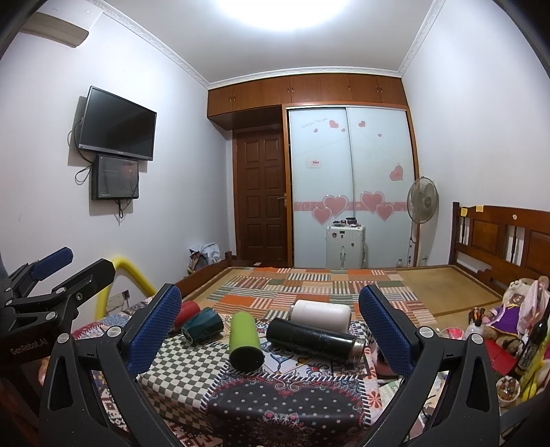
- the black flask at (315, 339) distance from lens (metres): 0.37
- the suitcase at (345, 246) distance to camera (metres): 1.90
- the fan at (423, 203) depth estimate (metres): 1.53
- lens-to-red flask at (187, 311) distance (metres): 0.51
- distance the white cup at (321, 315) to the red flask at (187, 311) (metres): 0.34
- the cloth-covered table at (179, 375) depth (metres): 0.31
